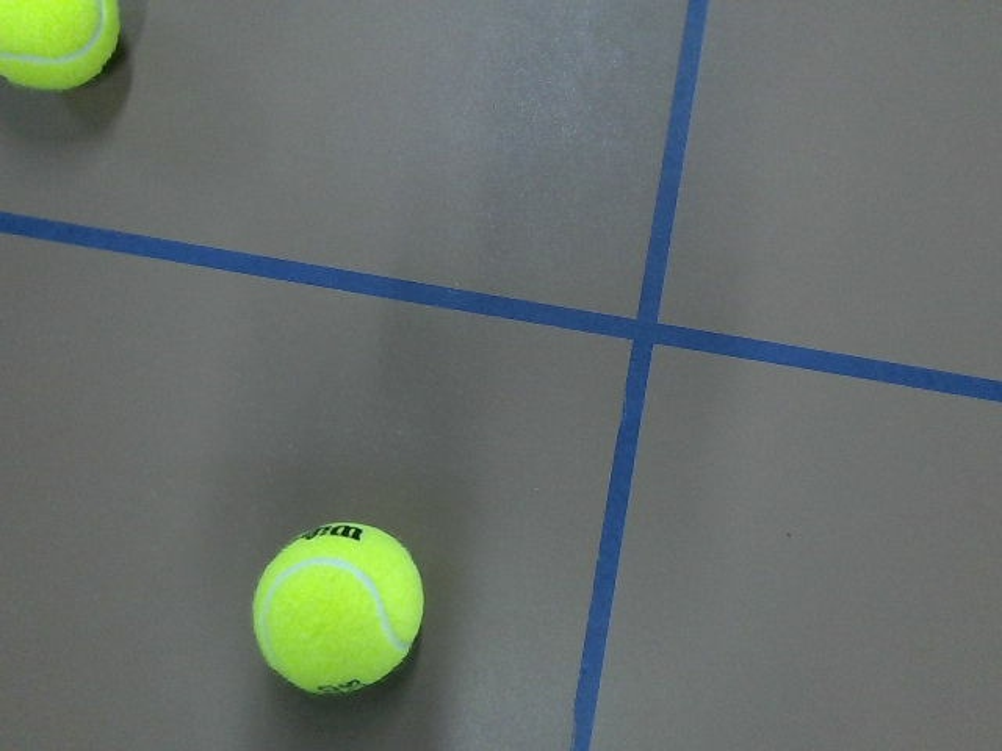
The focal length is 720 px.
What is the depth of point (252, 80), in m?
0.360
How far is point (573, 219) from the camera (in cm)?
35.5
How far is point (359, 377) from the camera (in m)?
0.349
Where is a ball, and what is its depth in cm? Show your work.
Position in the image: (338, 598)
Edges: (281, 551), (396, 666)
Apparent size = sqrt((396 - 281)**2 + (666 - 551)**2) = 163 px
Real size ~ 6.5 cm
Depth = focal length * real size / apparent size = 720 * 6.5 / 163 = 28.7 cm
